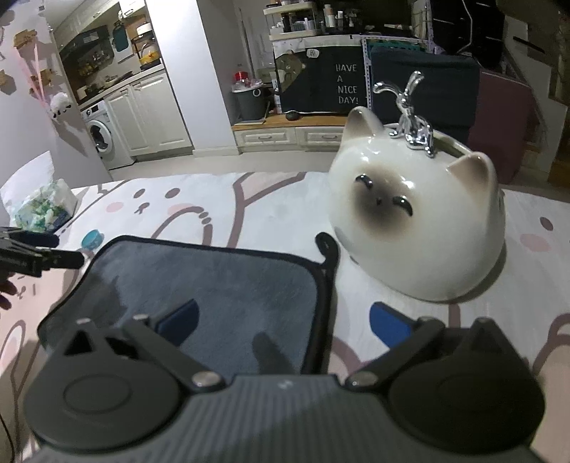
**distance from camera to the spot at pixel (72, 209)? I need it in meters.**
Maybe 0.421 m.

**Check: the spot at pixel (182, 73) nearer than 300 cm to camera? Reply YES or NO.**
YES

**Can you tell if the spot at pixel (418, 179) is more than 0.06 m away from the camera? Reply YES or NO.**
YES

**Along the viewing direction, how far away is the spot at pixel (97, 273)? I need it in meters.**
Roughly 0.269 m from the viewpoint.

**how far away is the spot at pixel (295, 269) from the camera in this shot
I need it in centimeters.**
About 23.3 cm from the camera.

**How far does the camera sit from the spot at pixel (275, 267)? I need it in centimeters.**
Roughly 23.7 cm from the viewpoint.

